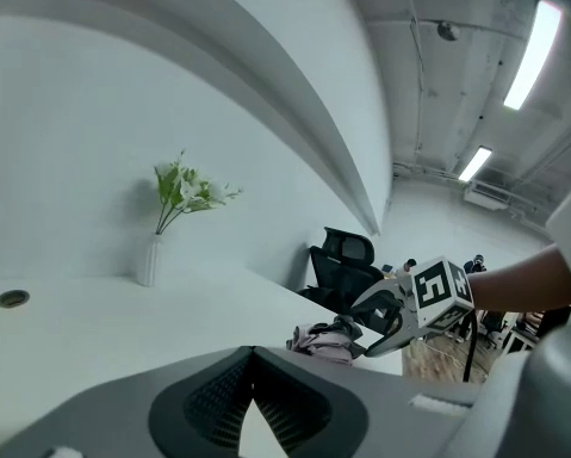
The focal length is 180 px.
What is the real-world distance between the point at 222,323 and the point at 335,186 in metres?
1.320

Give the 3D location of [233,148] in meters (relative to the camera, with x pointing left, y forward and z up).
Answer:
(0.162, 0.557, 0.267)

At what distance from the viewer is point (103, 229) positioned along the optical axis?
277mm

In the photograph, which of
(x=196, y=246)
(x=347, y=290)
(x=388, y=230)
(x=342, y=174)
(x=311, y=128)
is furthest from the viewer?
(x=388, y=230)

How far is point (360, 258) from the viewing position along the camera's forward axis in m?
0.940

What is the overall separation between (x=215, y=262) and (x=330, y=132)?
0.818 m

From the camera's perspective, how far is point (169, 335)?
0.694ft

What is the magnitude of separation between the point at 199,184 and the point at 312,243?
3.317 ft

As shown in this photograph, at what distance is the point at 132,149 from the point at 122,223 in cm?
17.5

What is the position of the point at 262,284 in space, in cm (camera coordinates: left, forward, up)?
(7.4, 58.8, -18.8)

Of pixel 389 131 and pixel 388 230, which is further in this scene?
pixel 388 230

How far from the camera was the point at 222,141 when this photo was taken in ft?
1.698

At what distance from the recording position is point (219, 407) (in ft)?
0.182

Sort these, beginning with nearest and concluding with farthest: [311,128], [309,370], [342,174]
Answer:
[309,370]
[311,128]
[342,174]

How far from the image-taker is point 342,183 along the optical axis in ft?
5.068

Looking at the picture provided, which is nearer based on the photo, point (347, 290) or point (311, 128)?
point (311, 128)

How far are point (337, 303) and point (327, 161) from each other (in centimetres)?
87.8

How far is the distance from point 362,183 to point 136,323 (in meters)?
1.611

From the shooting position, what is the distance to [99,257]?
0.891 ft

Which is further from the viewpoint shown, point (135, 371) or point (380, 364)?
point (380, 364)

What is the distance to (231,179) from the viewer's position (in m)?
0.577

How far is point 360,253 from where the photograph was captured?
36.95 inches

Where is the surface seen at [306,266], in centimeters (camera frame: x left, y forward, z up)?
(-15.6, 126.7, -26.3)
